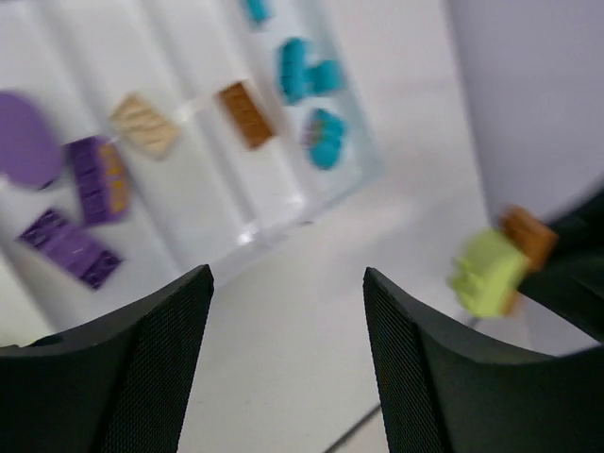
Q: Suppose I flip the picture like a mirror. Where does the tan brick at pixel (143, 124) land relative to the lime brick at pixel (486, 274): right or left?
A: right
Q: If you cropped rows off the bottom of the photo one at a time, which of the lime brick at pixel (486, 274) or the tan brick at pixel (143, 124) would disappear first?
A: the lime brick
Q: Going sideways from the left border of the picture to the tan brick at pixel (143, 124), would the path cross the lime brick at pixel (486, 274)'s horizontal position?
A: no
